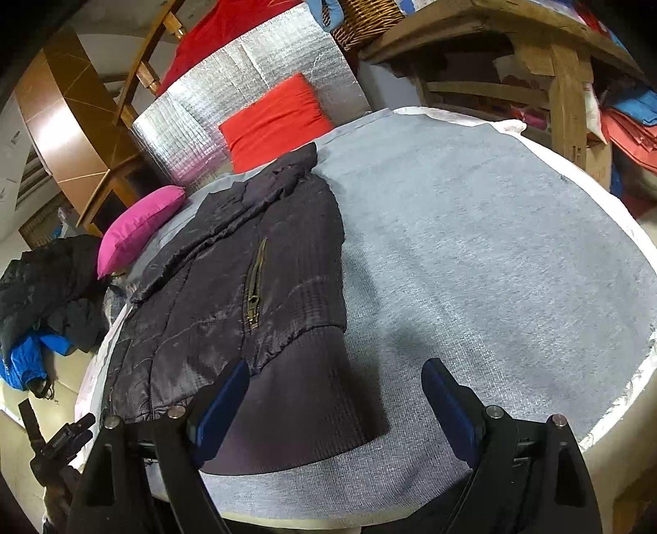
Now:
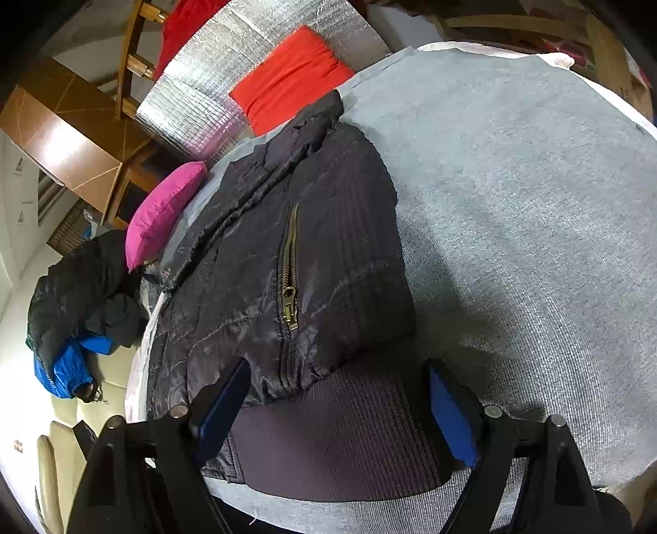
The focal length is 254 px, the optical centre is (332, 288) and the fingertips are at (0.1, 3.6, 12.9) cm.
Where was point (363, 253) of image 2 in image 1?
[312, 270]
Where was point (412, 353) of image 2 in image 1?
[342, 340]
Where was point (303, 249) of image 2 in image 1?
[268, 270]
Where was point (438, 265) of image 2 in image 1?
[366, 283]
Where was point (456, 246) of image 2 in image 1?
[381, 270]
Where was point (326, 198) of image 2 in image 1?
[291, 234]
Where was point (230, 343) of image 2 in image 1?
[199, 338]
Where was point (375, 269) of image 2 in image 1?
[319, 280]
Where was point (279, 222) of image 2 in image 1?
[249, 250]
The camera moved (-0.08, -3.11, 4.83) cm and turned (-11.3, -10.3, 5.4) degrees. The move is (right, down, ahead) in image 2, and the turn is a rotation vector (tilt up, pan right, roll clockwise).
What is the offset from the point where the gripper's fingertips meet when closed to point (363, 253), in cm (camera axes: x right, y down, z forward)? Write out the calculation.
In image 1: (312, 270)
Lens distortion: small
Without the rotation = (312, 270) rotated by (11.3, 10.3, -5.4) degrees = (354, 218)
Parallax in y = 218 − 253 = -35 px
Pixels from centre = 218 − 288 = -70 px
Depth = (focal length × move down − pixels from centre × move ahead) / parallax = (254 × (-3.11) − (-70) × 4.83) / (-35) = (-789.94 − (-338.1)) / (-35) = -451.84 / (-35) = 12.9 cm
Right of the camera = (x − centre x) × depth / focal length = (363 − 332) × 12.9 / 254 = 1.6 cm
Down from the camera = (y − centre y) × depth / focal length = (253 − 288) × 12.9 / 254 = -1.8 cm
From the fingertips = (right, down, depth) − fingertips = (1.6, -1.8, 12.9) − (0.1, 3.6, 12.9) = (1.5, -5.4, 0.0) cm
Between the fingers? no
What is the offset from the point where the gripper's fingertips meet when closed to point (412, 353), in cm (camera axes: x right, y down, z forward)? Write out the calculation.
In image 1: (342, 340)
Lens distortion: small
Without the rotation = (342, 340) rotated by (11.3, 10.3, -5.4) degrees = (391, 286)
Parallax in y = 286 − 353 = -67 px
Pixels from centre = 286 − 288 = -2 px
Depth = (focal length × move down − pixels from centre × move ahead) / parallax = (254 × (-3.11) − (-2) × 4.83) / (-67) = (-789.94 − (-9.66)) / (-67) = -780.28 / (-67) = 11.6 cm
Right of the camera ≈ 3.9 cm
Down from the camera ≈ 3.1 cm
From the fingertips = (right, down, depth) − fingertips = (3.9, 3.1, 11.6) − (0.1, 3.6, 12.9) = (3.8, -0.5, -1.3) cm
Between the fingers? maybe
